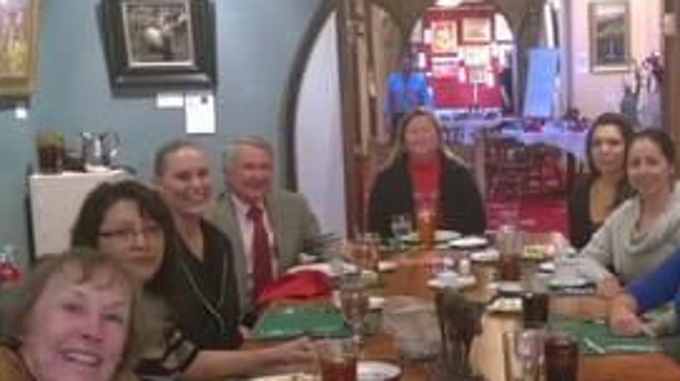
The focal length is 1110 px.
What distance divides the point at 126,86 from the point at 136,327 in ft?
13.2

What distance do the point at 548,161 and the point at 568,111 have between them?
0.65 meters

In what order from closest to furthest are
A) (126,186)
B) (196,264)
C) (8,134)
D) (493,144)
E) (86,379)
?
(86,379) → (126,186) → (196,264) → (8,134) → (493,144)

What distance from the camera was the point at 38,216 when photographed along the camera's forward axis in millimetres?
5643

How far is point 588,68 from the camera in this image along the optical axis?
12.4 meters

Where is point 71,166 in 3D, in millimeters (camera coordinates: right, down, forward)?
(-1333, -117, 5835)

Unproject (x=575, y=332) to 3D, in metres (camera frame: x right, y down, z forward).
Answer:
(0.66, 0.40, 3.08)

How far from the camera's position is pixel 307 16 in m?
5.87

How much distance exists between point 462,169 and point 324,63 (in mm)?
2820

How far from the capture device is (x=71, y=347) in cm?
190

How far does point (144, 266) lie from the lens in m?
2.98

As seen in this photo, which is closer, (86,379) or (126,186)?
(86,379)

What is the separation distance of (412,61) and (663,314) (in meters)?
16.4

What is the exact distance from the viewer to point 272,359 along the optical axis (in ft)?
9.52

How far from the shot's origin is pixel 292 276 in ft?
13.5

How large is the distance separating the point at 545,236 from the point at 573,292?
1355 mm

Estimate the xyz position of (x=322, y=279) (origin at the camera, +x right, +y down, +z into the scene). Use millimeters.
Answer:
(-60, 322, 4049)

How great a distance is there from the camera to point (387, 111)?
16244 millimetres

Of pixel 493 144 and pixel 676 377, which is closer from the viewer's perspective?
pixel 676 377

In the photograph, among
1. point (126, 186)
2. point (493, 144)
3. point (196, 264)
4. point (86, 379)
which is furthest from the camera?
point (493, 144)

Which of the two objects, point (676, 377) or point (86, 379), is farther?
point (676, 377)

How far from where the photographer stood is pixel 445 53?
20.2 metres

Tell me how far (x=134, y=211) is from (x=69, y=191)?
9.12ft
